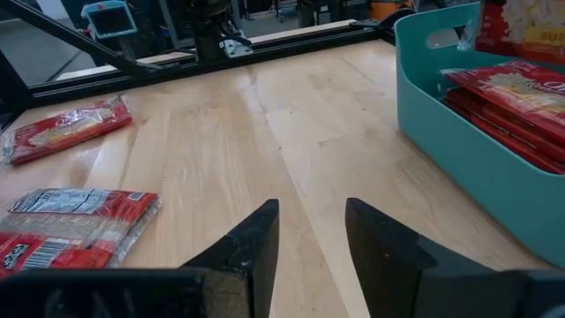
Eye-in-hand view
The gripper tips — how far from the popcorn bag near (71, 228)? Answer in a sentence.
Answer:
From the end effector fingertips to the popcorn bag near (71, 228) it is 0.260 m.
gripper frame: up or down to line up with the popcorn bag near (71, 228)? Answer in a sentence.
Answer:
In the gripper's own frame, the vertical direction toward the popcorn bag near (71, 228) is down.
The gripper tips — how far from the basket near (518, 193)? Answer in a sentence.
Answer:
From the end effector fingertips to the basket it is 0.174 m.
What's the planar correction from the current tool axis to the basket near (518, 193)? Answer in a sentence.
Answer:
Aligning the claw with the basket near (518, 193) in the tool frame takes 0.151 m right and 0.034 m down.
